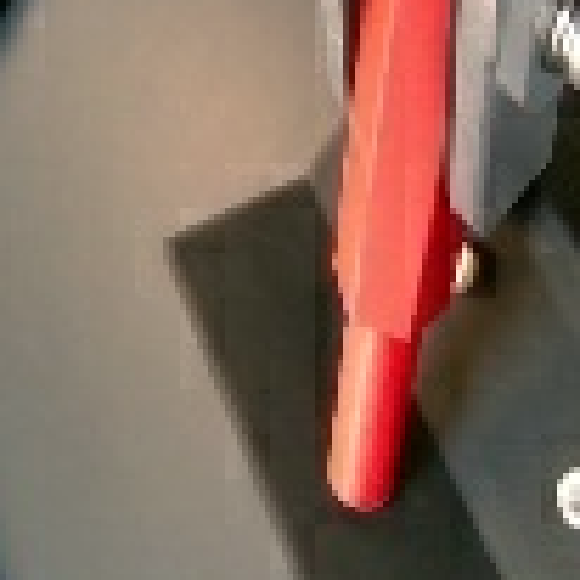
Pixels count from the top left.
How far does the point at column 53, row 295 lie from the point of view of this shot?
Answer: 31.8cm
What's the depth of the point at column 121, row 267 in this frame?
Answer: 29.6cm
I wonder if the point at column 188, row 340 is further away from the camera than the point at column 436, row 171. Reply YES or NO.
Answer: YES
